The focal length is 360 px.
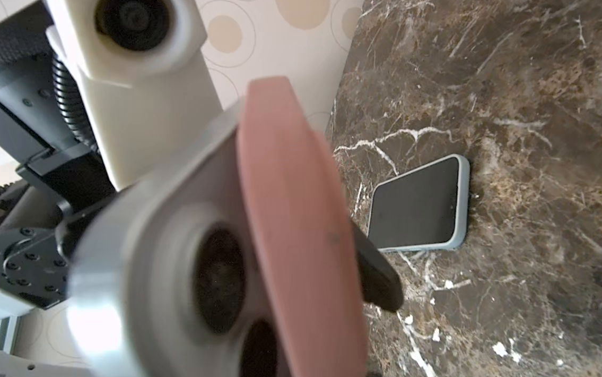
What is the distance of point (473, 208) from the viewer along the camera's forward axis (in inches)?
10.39

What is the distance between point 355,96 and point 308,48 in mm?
185

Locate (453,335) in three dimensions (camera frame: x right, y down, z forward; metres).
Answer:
(0.117, 0.105, 0.255)

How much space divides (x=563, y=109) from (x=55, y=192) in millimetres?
306

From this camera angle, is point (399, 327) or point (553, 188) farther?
point (399, 327)

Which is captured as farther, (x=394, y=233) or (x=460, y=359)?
(x=394, y=233)

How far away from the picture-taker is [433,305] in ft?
0.928

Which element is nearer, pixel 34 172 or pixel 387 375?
pixel 34 172

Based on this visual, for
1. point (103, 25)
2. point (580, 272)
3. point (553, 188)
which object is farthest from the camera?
point (553, 188)

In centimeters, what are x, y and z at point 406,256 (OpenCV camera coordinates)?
(10.5, 6.2, 33.6)

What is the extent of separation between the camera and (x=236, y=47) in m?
0.668

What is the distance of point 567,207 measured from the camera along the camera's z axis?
0.625ft

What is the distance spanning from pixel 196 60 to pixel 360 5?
650 mm

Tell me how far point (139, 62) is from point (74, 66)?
17 mm

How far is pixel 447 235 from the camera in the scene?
270mm

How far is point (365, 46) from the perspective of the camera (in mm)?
572

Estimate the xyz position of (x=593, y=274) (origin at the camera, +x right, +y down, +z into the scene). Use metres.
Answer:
(0.157, 0.043, 0.168)

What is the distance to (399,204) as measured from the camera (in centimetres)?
35.2

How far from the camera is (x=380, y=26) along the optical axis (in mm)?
532

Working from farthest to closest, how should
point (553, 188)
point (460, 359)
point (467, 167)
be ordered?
point (467, 167) → point (460, 359) → point (553, 188)

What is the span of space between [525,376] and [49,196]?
290 mm

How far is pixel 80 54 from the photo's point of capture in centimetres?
11.1

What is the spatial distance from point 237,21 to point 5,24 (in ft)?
1.752
